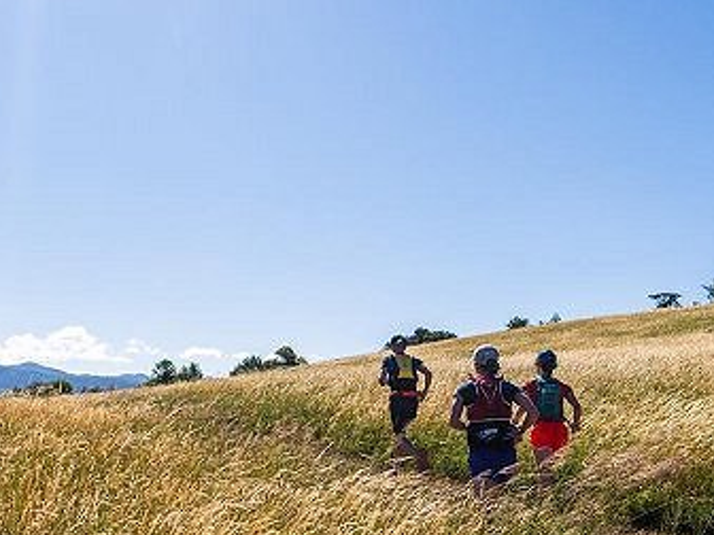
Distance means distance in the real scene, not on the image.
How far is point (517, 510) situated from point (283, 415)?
10.9 m

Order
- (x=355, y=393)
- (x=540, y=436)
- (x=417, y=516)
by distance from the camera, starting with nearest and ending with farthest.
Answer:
(x=417, y=516) → (x=540, y=436) → (x=355, y=393)

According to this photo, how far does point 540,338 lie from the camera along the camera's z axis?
1935 inches

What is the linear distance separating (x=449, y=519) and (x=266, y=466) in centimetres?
262

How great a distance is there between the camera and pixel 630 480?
360 inches

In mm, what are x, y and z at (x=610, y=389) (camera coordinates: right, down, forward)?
(5543, 2801, 16884)

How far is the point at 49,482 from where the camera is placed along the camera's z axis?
5893 mm

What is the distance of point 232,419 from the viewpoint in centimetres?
1779

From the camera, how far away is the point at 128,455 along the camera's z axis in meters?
8.08

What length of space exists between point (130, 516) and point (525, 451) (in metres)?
8.37

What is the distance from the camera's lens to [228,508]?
18.1 ft

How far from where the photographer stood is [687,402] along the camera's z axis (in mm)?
13649

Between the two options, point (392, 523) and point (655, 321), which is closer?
point (392, 523)

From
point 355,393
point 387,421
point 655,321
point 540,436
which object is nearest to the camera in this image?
point 540,436

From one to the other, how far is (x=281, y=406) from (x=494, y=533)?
12.4 m

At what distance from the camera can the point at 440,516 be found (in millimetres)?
5991

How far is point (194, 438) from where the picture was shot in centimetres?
1115

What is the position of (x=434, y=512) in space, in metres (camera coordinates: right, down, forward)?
(0.65, 2.15, 6.36)

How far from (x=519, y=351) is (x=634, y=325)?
29.7 ft

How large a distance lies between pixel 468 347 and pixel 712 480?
39.1 metres

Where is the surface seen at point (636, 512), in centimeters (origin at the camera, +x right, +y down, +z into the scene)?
(319, 288, 874)

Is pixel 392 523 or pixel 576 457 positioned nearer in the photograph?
pixel 392 523
